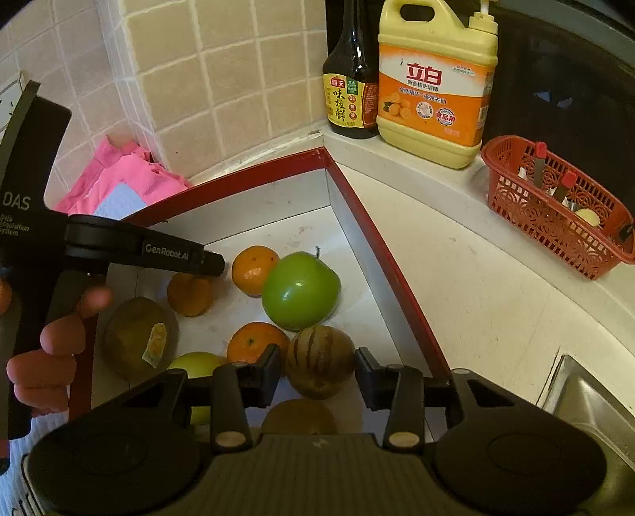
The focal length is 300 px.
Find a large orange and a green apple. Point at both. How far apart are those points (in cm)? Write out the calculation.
Large orange: at (252, 266), depth ≈ 21.8 cm
Green apple: at (301, 293), depth ≈ 17.6 cm
Gap in the image plane ≈ 4.3 cm
Depth gap = 21.8 - 17.6 = 4.2 cm
Total distance = sqrt(gap in the image plane^2 + depth gap^2) = sqrt(4.3^2 + 4.2^2) = 6.0 cm
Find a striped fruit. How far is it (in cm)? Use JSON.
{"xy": [320, 355], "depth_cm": 15.7}
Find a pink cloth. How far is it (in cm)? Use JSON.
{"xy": [113, 165], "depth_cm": 35.3}
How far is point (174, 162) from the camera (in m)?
0.31
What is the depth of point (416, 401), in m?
0.07
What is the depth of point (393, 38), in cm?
25.9
